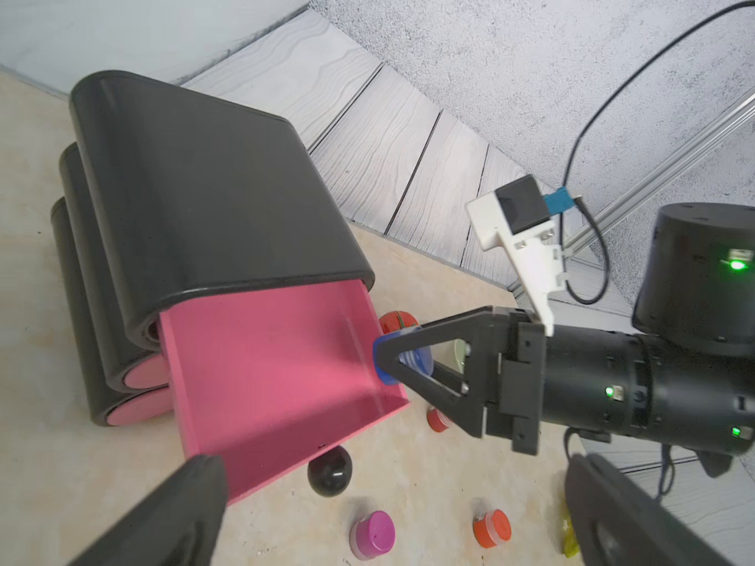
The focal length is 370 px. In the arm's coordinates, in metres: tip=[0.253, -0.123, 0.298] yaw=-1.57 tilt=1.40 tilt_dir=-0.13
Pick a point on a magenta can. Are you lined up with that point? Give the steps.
Magenta can: at (374, 530)
Spot straight below the gripper: below the picture
Gap right in the picture ≈ 0.179 m
Gap up in the picture ≈ 0.073 m
Picture right, in the arm's axes = (cos(yaw), sin(yaw)) = (cos(-1.57), sin(-1.57)) = (0.001, -1.000)
Picture up, in the arm's axes = (-sin(yaw), cos(yaw)) = (1.000, 0.001)
Move = gap right · picture right + gap up · picture up = 0.179 · (0.001, -1.000) + 0.073 · (1.000, 0.001) = (0.073, -0.179) m
Goal = tip + move = (0.253, -0.123) + (0.073, -0.179) = (0.326, -0.302) m
Distance to move = √(0.073² + (-0.179)²) = 0.193 m
Lined up (within 0.02 m)? 0.193 ≥ 0.02, so no
